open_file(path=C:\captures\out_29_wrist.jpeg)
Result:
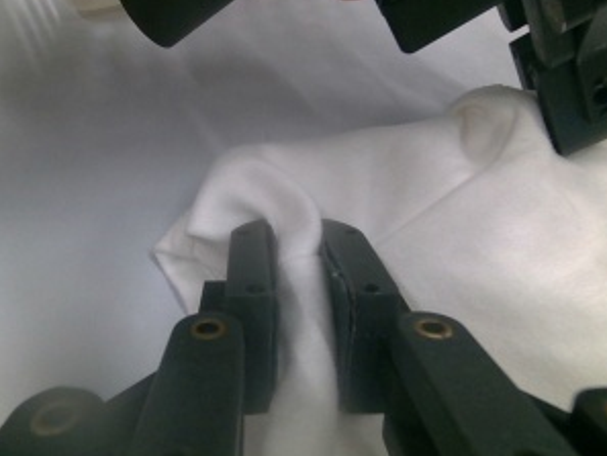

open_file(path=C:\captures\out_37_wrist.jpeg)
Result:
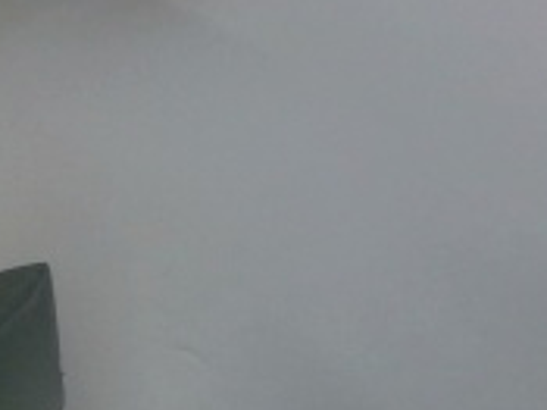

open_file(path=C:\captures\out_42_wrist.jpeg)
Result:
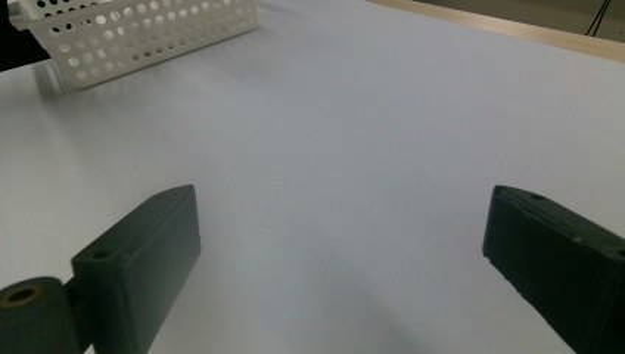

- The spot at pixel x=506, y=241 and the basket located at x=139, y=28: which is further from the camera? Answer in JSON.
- {"estimate": "basket located at x=139, y=28"}
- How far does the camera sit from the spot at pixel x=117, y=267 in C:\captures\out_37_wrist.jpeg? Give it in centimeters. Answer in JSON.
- {"estimate_cm": 22}
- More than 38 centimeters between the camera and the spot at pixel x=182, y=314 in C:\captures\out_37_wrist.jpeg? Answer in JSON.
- {"estimate": false}
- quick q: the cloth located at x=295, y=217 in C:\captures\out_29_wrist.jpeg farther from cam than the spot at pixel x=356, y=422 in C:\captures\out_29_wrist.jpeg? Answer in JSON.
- {"estimate": true}
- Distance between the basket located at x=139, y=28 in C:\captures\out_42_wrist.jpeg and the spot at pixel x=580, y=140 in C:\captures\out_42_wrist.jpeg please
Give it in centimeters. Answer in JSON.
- {"estimate_cm": 42}
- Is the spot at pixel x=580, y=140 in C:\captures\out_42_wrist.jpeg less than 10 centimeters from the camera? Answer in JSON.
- {"estimate": false}
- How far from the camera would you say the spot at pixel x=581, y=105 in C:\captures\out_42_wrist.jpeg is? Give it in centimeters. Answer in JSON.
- {"estimate_cm": 24}
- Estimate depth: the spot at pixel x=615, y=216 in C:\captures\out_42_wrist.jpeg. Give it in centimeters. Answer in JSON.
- {"estimate_cm": 17}
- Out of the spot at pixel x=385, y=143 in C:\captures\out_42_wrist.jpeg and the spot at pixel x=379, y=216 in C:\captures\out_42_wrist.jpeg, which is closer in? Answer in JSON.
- {"estimate": "spot at pixel x=379, y=216 in C:\\captures\\out_42_wrist.jpeg"}
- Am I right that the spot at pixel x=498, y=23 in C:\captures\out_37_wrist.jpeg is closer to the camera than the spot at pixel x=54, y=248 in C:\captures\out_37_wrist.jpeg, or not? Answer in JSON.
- {"estimate": false}
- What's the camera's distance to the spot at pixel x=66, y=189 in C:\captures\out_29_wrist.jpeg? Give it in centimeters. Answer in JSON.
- {"estimate_cm": 12}
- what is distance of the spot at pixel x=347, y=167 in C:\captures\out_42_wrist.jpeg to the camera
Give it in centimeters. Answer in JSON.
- {"estimate_cm": 22}
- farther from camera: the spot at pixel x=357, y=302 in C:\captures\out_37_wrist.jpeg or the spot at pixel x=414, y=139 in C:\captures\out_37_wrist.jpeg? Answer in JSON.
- {"estimate": "spot at pixel x=414, y=139 in C:\\captures\\out_37_wrist.jpeg"}
